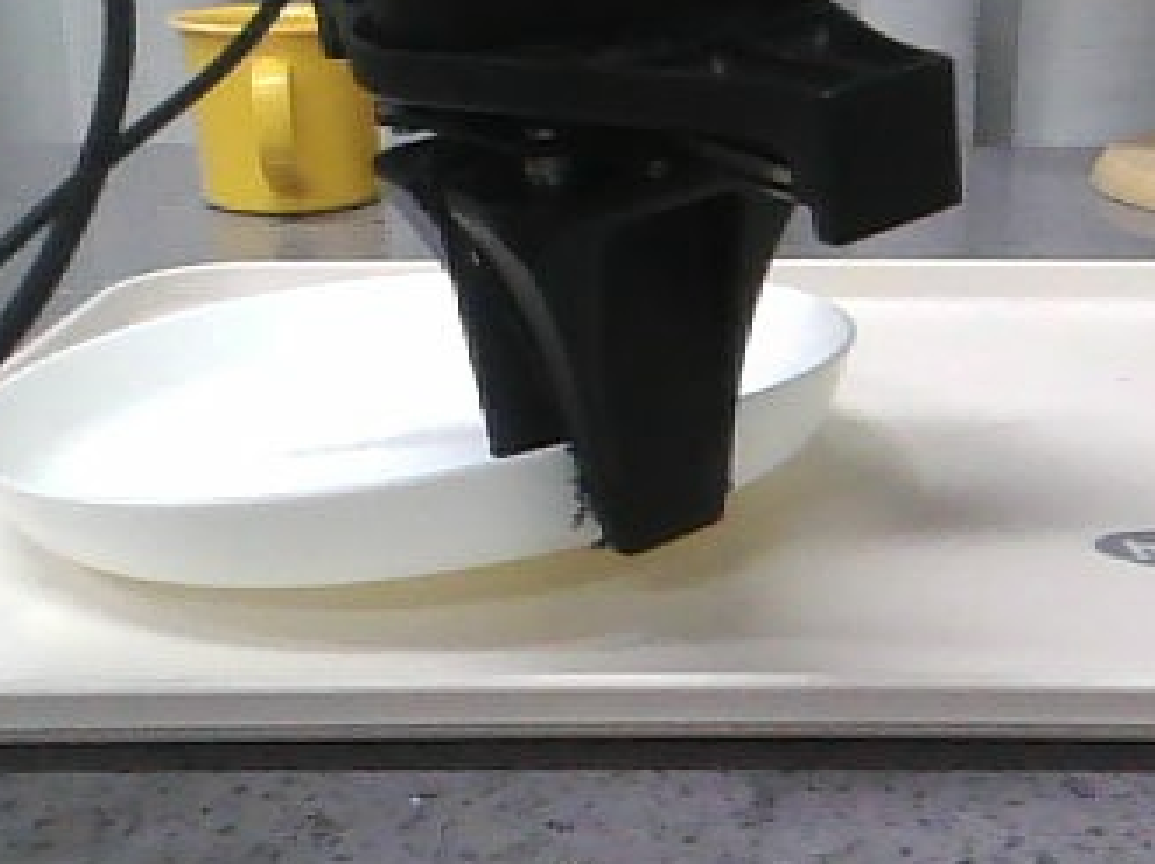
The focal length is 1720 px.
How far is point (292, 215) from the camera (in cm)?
63.1
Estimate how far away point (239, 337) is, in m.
0.43
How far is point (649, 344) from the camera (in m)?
0.28
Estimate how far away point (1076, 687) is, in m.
0.26
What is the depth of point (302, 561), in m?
0.29
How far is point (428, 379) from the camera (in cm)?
44.1
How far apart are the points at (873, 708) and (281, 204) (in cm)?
44.4
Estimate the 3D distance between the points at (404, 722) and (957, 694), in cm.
8.4
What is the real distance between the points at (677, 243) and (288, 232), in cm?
39.8
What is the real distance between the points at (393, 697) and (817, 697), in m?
0.06
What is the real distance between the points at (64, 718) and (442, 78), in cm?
11.2
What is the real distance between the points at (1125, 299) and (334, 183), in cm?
30.2
